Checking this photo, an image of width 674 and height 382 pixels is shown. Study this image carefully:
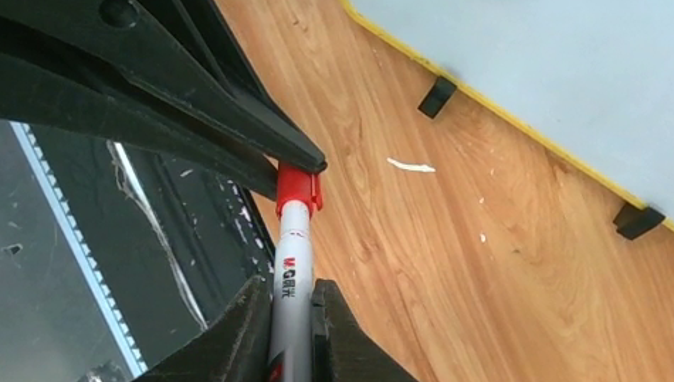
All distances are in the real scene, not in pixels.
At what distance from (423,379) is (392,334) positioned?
41mm

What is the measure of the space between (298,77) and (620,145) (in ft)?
0.69

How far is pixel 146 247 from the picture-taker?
433mm

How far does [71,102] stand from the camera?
158mm

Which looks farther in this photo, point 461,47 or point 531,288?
point 531,288

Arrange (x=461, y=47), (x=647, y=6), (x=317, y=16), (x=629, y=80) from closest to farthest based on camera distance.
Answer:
(x=647, y=6) < (x=629, y=80) < (x=461, y=47) < (x=317, y=16)

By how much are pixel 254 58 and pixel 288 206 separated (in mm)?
267

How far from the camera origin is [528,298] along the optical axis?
0.43m

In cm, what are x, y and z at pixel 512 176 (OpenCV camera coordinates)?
(12.2, -0.9, 42.7)

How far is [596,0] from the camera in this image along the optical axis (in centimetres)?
31.3

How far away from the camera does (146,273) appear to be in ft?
1.42

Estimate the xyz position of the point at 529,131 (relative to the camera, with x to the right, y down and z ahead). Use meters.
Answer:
(0.123, -0.038, 0.397)

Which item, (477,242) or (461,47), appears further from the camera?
(477,242)

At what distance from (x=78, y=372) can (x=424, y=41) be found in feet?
1.11

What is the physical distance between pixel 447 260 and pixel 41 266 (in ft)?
0.96

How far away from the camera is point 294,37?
0.42 metres

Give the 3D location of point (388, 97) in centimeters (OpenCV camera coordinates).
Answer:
(3.5, -6.4, 42.4)

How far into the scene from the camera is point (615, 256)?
43.1cm

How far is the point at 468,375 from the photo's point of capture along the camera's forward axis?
440mm

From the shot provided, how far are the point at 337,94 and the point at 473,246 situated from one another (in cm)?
14.3

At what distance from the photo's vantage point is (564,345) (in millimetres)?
437

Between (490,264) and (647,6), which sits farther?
(490,264)

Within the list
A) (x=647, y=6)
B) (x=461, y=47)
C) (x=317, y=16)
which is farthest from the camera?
(x=317, y=16)
